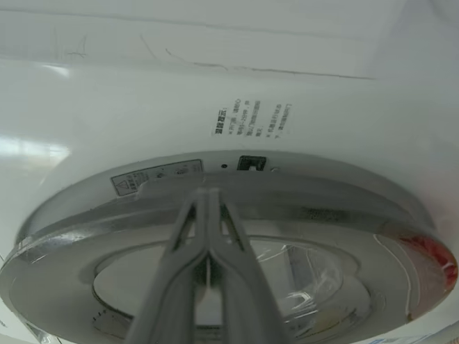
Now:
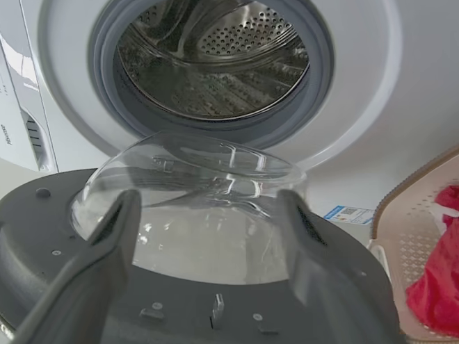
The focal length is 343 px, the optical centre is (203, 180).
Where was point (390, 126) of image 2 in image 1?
hidden
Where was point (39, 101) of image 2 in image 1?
hidden
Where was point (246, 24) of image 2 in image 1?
hidden
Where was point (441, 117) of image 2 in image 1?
out of view
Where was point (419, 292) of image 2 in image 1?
out of view
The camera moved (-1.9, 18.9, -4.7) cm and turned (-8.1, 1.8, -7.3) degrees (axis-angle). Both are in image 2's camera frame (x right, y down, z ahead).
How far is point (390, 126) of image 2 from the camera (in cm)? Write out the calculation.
In image 1: hidden, so can't triangulate
Estimated depth ≈ 51.3 cm
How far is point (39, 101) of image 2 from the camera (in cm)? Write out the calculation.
In image 1: hidden, so can't triangulate
Estimated depth ≈ 51.9 cm
